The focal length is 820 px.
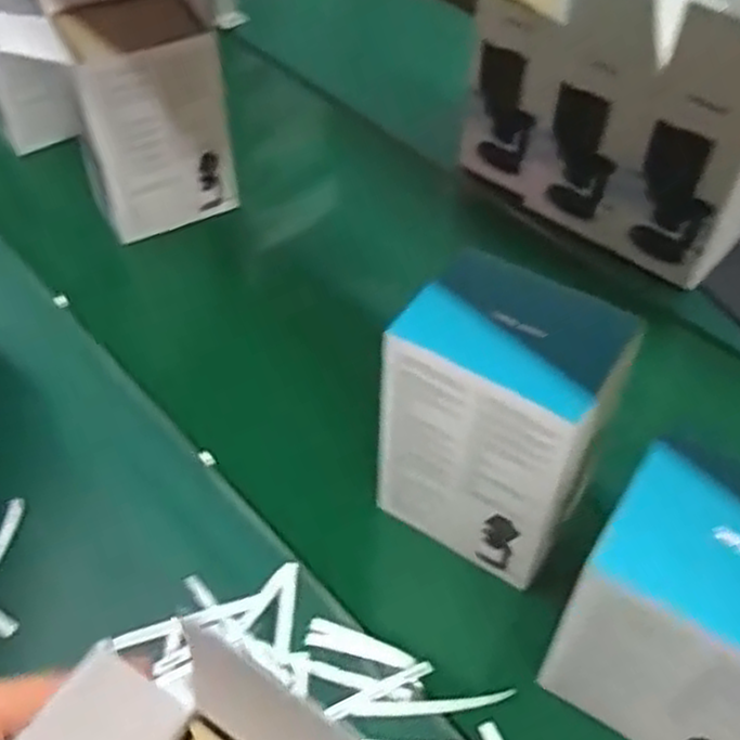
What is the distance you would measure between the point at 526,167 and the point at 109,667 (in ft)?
2.76

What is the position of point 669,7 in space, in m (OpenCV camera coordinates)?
(0.279, -0.339, 0.767)

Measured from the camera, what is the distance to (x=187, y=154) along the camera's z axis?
95.2 centimetres

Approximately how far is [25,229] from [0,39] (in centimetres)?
24.1

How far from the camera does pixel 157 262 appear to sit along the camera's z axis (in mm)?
1060

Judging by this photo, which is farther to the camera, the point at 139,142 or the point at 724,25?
the point at 139,142

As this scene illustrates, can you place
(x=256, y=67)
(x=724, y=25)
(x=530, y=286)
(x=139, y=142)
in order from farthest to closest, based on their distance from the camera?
(x=256, y=67) → (x=139, y=142) → (x=724, y=25) → (x=530, y=286)

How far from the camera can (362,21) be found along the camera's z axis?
1492 mm

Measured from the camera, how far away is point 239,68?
4.864 feet

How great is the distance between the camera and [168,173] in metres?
0.96

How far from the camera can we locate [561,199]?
1.00 metres

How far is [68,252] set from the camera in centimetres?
104.7

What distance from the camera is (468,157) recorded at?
3.534 ft

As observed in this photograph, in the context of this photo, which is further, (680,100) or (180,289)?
(180,289)

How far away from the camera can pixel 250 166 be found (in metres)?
1.67

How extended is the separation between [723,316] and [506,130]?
34.0 centimetres

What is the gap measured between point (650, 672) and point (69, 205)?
0.88 metres

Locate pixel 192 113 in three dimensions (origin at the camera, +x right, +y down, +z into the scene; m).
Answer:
(-0.197, -0.285, 0.912)

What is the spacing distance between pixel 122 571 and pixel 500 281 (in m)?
0.43

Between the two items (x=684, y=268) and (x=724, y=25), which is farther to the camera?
(x=684, y=268)

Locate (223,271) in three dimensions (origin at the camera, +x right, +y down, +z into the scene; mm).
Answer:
(-191, -128, 1071)

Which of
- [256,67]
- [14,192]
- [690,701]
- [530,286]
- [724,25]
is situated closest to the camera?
[690,701]

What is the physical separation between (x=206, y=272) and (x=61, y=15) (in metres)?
0.34
